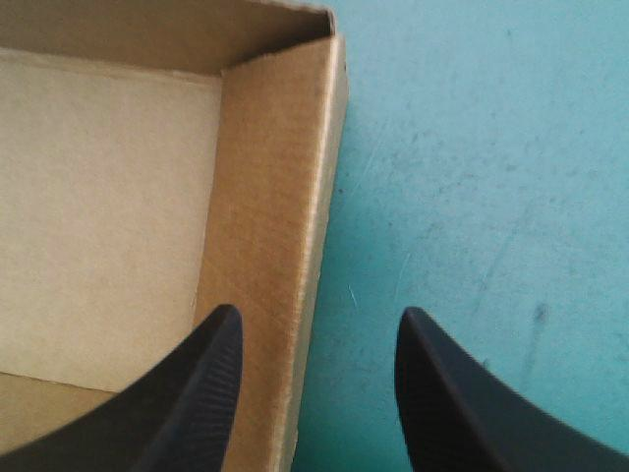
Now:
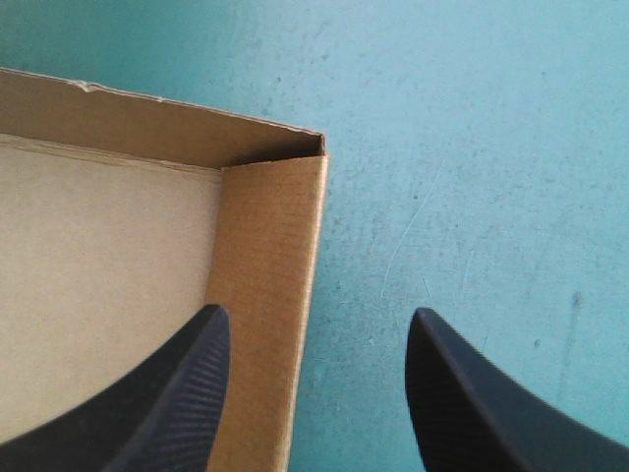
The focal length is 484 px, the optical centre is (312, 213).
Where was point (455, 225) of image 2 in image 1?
[390, 224]
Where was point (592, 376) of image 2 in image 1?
[556, 403]
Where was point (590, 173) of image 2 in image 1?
[566, 157]
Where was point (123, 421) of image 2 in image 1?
on the gripper
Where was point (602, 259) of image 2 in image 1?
[578, 264]
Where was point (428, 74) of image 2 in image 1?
[360, 41]
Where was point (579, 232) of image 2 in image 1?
[547, 231]
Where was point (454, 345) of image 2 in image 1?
on the gripper
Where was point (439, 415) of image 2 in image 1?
on the gripper
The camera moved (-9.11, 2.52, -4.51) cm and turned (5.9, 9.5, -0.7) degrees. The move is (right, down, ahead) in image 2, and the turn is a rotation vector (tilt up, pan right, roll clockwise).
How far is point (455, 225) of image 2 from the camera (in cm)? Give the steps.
Same point in image 1: (390, 224)
Lens distortion: small
Without the rotation = (390, 224) rotated by (-5.9, -9.5, 0.7) degrees = (309, 274)
Disparity in x = 309 - 455 = -146 px
Pixels from centre = 309 - 312 = -3 px
Depth = (focal length × move right - pixels from centre × move ahead) / disparity = (484 × (-9.11) - (-3) × (-4.51)) / (-146) = (-4409.24 - 13.53) / (-146) = -4422.77 / (-146) = 30.3 cm
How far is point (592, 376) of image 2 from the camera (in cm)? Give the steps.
Same point in image 1: (556, 403)
Lens distortion: small
Without the rotation = (556, 403) rotated by (-5.9, -9.5, 0.7) degrees = (468, 451)
Disparity in x = 468 - 592 = -124 px
Pixels from centre = 468 - 312 = 156 px
Depth = (focal length × move right - pixels from centre × move ahead) / disparity = (484 × (-9.11) - 156 × (-4.51)) / (-124) = (-4409.24 - (-703.56)) / (-124) = -3705.68 / (-124) = 29.9 cm
